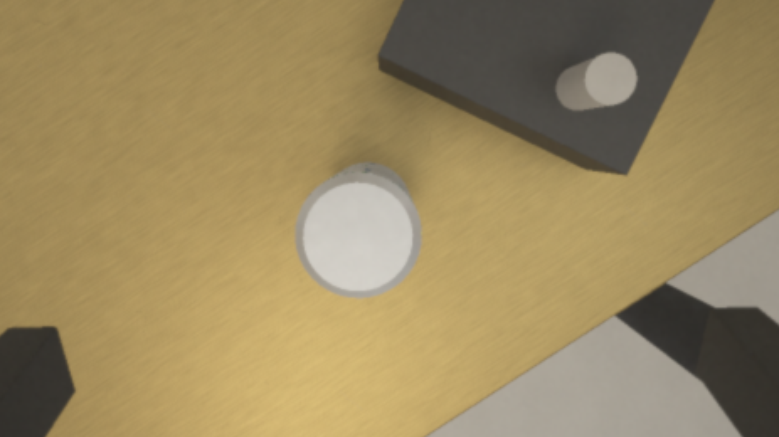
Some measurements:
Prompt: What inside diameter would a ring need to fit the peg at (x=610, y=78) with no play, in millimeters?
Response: 23 mm

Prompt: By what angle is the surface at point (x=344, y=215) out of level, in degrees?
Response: 0°

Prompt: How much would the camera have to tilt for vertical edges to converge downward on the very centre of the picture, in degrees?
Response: 7°

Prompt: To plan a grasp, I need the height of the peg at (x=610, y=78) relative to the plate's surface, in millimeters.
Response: 46 mm

